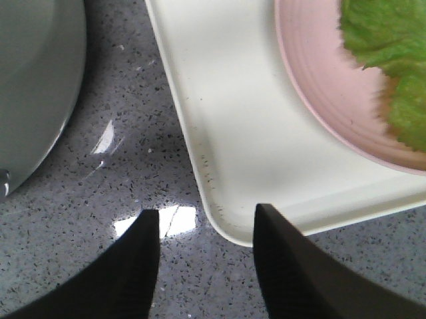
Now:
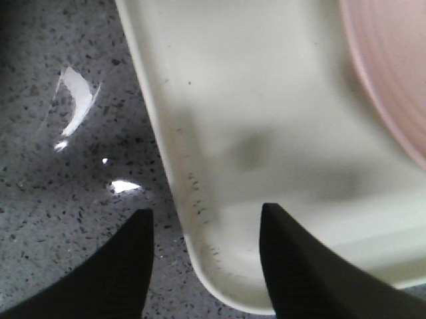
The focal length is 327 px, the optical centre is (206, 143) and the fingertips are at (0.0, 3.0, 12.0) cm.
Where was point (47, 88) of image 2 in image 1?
[115, 105]
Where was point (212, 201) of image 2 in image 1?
[217, 175]
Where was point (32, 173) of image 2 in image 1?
[102, 158]
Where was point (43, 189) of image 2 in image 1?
[108, 168]
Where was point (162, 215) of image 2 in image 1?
[184, 185]
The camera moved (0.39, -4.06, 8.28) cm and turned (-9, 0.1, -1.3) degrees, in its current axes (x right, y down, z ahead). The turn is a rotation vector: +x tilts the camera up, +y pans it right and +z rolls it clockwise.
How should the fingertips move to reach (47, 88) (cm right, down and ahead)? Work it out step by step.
Same point in image 1: (115, 105)
Lens distortion: small
With the camera's turn undone = (115, 105) rotated by (9, -0.1, 1.3) degrees = (113, 49)
Disparity in x = 113 - 47 = 66 px
Pixels from centre = 113 - 206 = -93 px
Depth = (focal length · move right - pixels from centre · move ahead) / disparity = (327 · 0.39 - (-93) · 8.28) / 66 = (127.53 - (-770.04)) / 66 = 897.57 / 66 = 13.6 cm
Right of the camera = (x - centre x) · depth / focal length = (47 - 206) · 13.6 / 327 = -6.6 cm
Down from the camera = (y - centre y) · depth / focal length = (88 - 143) · 13.6 / 327 = -2.3 cm
Offset = (right, down, depth) - fingertips = (-6.6, -2.3, 13.6) - (0.0, 3.0, 12.0) = (-6.6, -5.3, 1.6) cm
Would the fingertips close on that exact spot? no
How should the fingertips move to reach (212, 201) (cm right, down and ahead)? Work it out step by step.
Same point in image 1: (217, 175)
Lens distortion: small
With the camera's turn undone = (217, 175) rotated by (9, -0.1, 1.3) degrees = (216, 124)
Disparity in y = 124 - 201 = -77 px
Pixels from centre = 124 - 143 = -19 px
Depth = (focal length · move down - pixels from centre · move ahead) / disparity = (327 · (-4.06) - (-19) · 8.28) / (-77) = (-1327.62 - (-157.32)) / (-77) = -1170.3 / (-77) = 15.2 cm
Right of the camera = (x - centre x) · depth / focal length = (212 - 206) · 15.2 / 327 = 0.3 cm
Down from the camera = (y - centre y) · depth / focal length = (201 - 143) · 15.2 / 327 = 2.7 cm
Offset = (right, down, depth) - fingertips = (0.3, 2.7, 15.2) - (0.0, 3.0, 12.0) = (0.3, -0.3, 3.2) cm
Would the fingertips close on that exact spot? no
